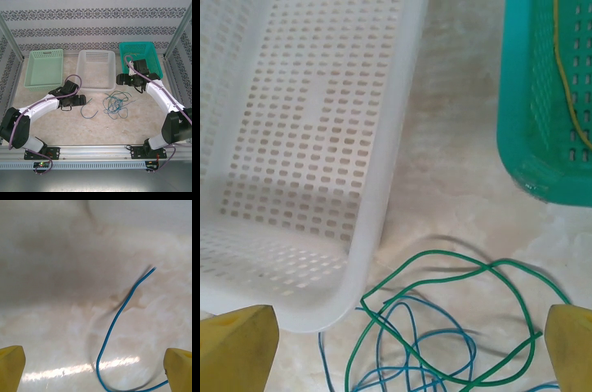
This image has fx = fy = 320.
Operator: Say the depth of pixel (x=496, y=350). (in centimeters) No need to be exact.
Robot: about 23cm
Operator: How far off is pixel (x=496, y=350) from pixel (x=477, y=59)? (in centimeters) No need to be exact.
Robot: about 24cm
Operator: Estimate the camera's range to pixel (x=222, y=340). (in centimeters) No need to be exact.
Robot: about 7cm
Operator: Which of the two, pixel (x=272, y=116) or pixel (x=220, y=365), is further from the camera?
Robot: pixel (x=272, y=116)
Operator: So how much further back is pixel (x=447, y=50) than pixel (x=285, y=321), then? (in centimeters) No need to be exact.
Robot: about 11cm
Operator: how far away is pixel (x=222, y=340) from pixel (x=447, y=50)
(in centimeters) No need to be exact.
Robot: about 28cm
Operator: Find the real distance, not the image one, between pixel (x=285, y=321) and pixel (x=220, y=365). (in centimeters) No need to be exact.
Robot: about 11cm
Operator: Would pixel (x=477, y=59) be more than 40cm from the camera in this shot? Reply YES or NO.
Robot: NO
